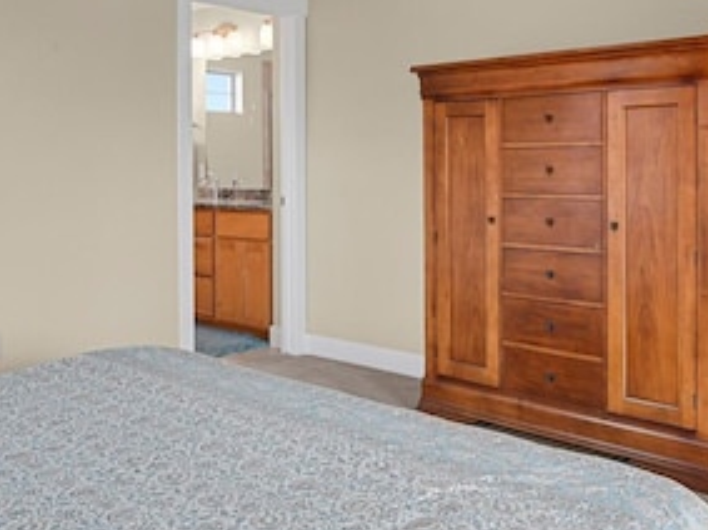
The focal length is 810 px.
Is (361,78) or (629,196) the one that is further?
(361,78)

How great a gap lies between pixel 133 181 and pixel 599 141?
2335 millimetres

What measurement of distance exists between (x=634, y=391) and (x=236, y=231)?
3284 millimetres

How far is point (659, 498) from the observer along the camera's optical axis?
59.0 inches

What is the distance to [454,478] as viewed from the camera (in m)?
1.57

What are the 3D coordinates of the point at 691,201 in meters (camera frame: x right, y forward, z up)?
(1.24, 2.91, 0.24)

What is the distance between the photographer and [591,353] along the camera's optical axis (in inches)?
129

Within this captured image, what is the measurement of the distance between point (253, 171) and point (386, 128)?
234cm

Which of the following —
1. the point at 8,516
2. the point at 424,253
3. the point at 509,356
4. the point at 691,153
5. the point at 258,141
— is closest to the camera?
the point at 8,516

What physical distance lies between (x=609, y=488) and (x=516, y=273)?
6.64ft

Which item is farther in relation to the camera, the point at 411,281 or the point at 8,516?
the point at 411,281

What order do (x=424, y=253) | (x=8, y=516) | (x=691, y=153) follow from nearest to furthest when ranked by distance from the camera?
(x=8, y=516) < (x=691, y=153) < (x=424, y=253)

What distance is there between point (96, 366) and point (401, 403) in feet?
6.19

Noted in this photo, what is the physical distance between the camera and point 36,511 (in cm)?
151

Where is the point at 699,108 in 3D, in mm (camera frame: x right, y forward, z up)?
(1265, 2859, 572)

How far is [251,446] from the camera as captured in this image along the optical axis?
5.86 ft

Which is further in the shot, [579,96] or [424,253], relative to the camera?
[424,253]

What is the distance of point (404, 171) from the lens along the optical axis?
15.0 feet

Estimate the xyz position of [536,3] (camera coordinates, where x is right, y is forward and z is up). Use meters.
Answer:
(0.92, 3.90, 1.31)

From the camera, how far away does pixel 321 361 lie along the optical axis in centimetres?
503

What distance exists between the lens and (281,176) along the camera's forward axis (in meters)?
5.14

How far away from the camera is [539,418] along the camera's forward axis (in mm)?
3458

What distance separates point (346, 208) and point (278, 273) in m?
0.69
